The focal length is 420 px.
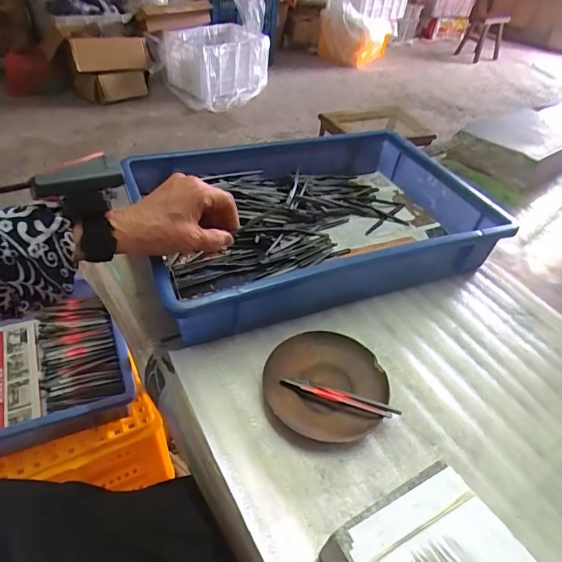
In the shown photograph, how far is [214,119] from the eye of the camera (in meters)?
2.092

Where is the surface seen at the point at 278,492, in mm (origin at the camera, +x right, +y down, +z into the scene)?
(-2, 168, 336)

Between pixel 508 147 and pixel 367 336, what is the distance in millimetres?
492

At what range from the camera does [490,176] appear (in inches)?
29.95

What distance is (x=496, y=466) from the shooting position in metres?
0.365

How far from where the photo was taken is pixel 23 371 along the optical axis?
28.63 inches

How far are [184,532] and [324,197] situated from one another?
445mm

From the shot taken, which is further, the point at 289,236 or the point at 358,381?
the point at 289,236

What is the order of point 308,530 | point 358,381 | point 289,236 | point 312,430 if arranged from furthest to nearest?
1. point 289,236
2. point 358,381
3. point 312,430
4. point 308,530

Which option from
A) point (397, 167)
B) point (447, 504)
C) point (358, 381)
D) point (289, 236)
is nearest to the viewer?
point (447, 504)

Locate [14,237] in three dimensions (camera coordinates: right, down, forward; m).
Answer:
(-0.209, -0.034, 0.332)

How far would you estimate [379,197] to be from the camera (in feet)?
2.170

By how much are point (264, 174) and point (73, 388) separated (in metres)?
0.444

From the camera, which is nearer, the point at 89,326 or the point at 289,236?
the point at 289,236

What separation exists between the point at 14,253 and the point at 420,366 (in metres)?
0.380

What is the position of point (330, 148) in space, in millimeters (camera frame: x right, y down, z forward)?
(75, -201, 645)

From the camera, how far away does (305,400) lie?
0.390 metres

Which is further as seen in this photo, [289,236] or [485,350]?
[289,236]

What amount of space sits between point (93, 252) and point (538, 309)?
0.505 m

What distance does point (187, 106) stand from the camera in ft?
7.355

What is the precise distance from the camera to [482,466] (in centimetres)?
36.5

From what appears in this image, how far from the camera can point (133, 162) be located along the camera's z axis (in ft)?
1.798

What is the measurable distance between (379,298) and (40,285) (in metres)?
0.348
